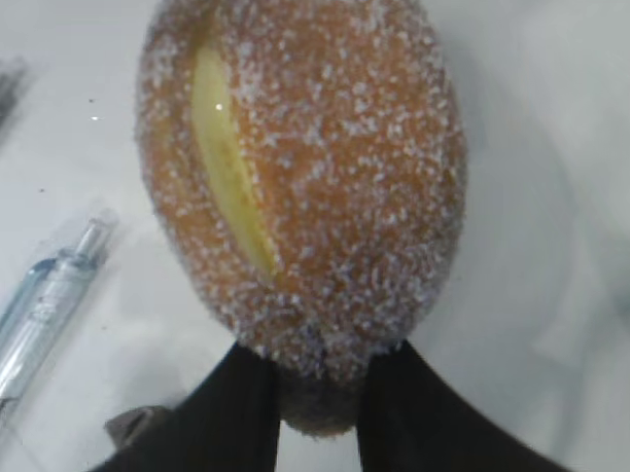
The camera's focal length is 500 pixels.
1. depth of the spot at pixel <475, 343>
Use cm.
14 centimetres.
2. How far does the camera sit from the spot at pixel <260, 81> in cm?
8 centimetres.
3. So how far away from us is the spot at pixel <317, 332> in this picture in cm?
9 centimetres.
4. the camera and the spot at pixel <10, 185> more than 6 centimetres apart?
Yes.
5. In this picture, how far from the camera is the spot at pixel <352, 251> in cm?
8 centimetres.
